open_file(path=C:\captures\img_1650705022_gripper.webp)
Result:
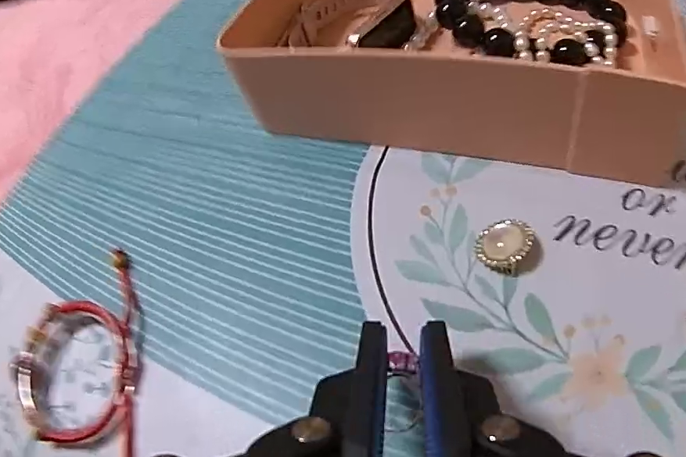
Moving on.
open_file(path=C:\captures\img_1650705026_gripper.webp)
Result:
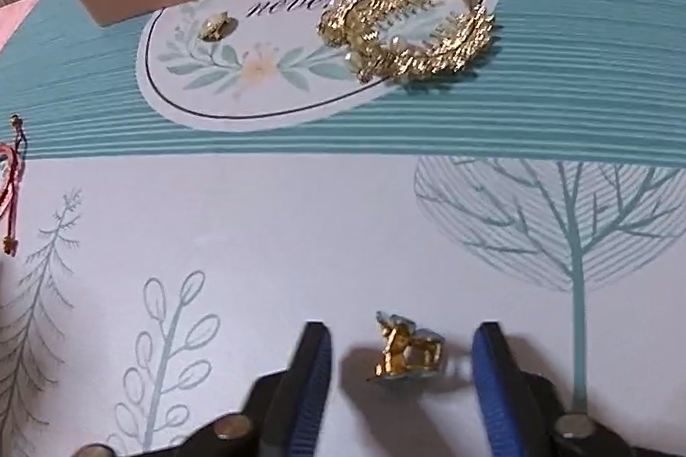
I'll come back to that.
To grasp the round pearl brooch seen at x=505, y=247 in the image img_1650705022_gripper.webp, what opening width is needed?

Probably around 1.8 cm.

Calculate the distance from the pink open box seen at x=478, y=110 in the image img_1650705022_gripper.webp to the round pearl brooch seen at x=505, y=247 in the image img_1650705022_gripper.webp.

Estimated: 4.7 cm.

